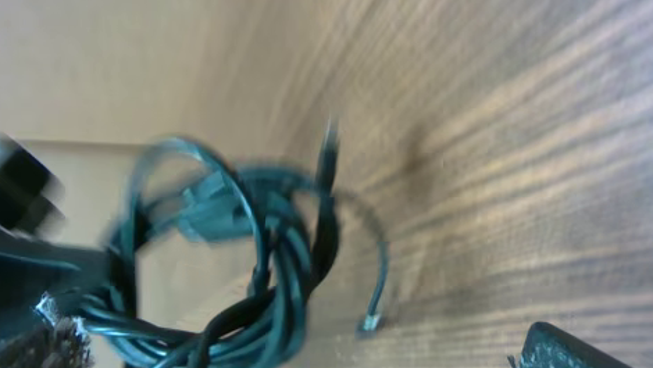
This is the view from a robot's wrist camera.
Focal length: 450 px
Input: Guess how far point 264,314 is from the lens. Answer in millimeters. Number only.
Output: 169
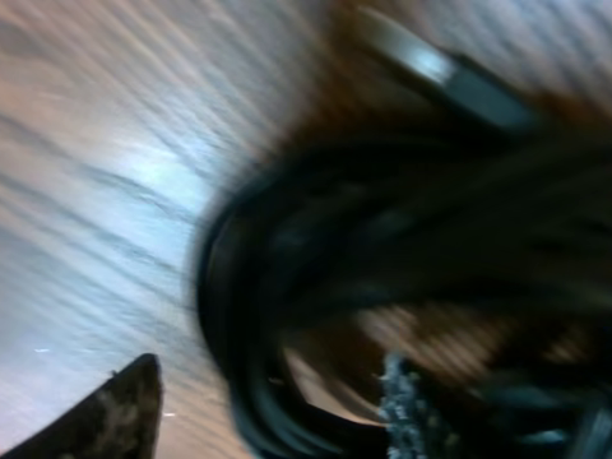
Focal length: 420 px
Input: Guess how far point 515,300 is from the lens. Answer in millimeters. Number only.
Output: 82
